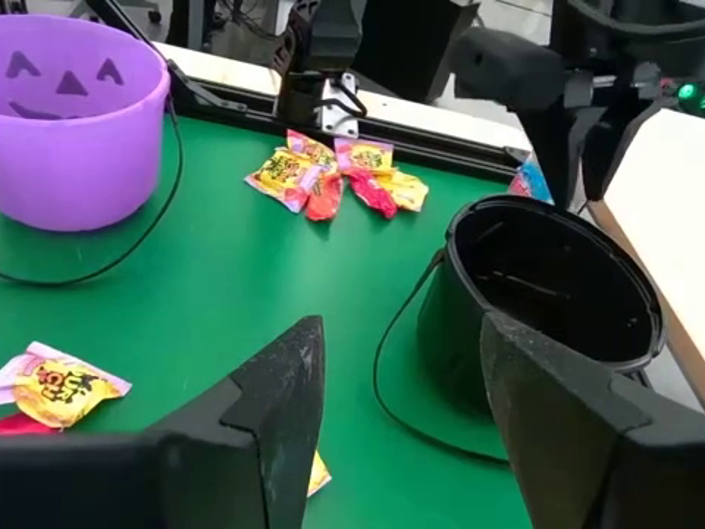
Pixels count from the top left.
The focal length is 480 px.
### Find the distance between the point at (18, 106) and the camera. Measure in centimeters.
Roughly 45.2 centimeters.

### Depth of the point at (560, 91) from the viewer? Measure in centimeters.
Roughly 27.0 centimeters.

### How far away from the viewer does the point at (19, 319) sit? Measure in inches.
Roughly 14.5 inches.

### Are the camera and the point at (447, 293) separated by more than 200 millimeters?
Yes.

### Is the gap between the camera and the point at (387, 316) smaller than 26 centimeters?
No.

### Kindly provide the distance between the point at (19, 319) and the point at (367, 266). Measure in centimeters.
Roughly 31.0 centimeters.

